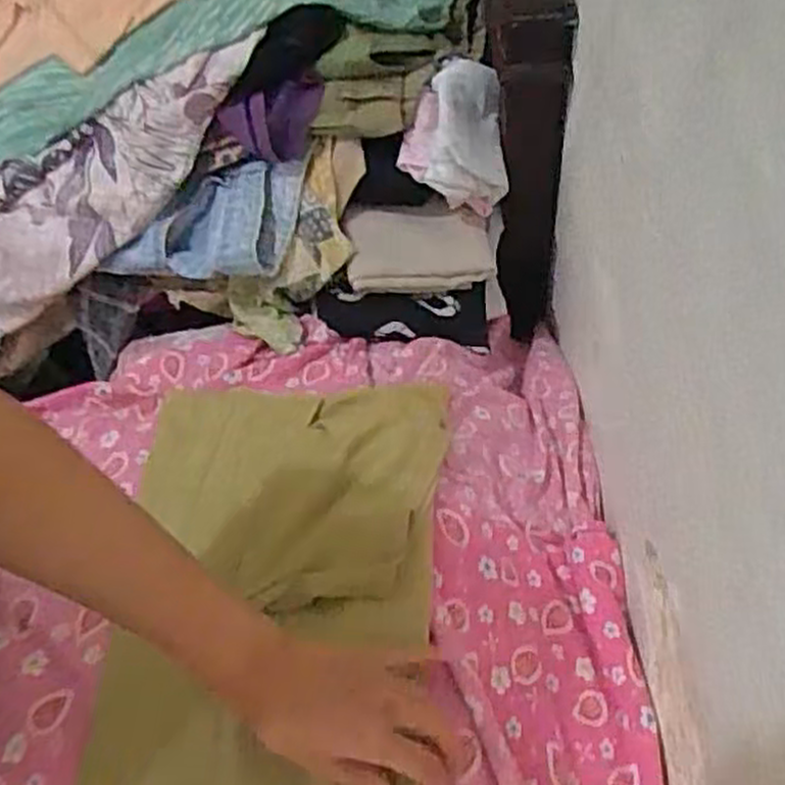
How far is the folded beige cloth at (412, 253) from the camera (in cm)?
77.4
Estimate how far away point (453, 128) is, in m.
0.73
